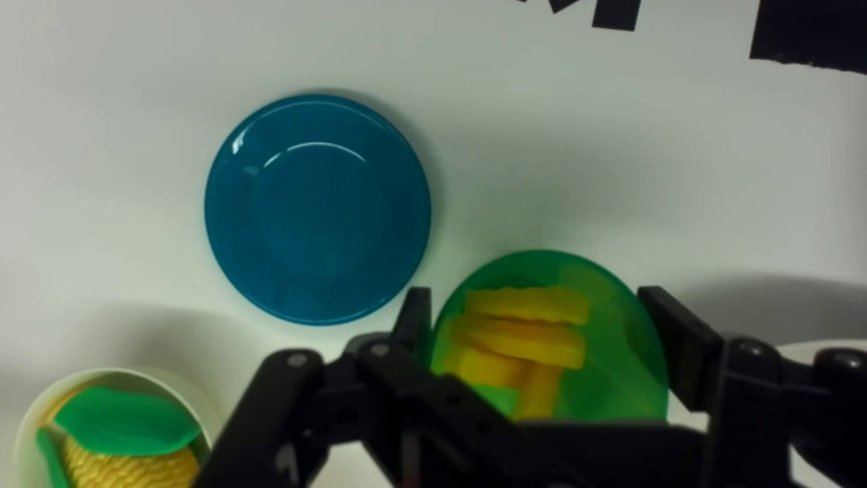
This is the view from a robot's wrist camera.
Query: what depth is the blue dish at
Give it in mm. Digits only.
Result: 216
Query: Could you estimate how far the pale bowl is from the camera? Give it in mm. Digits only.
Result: 207
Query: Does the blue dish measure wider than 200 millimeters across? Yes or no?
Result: No.
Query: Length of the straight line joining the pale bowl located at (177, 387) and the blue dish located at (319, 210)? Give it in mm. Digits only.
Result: 94
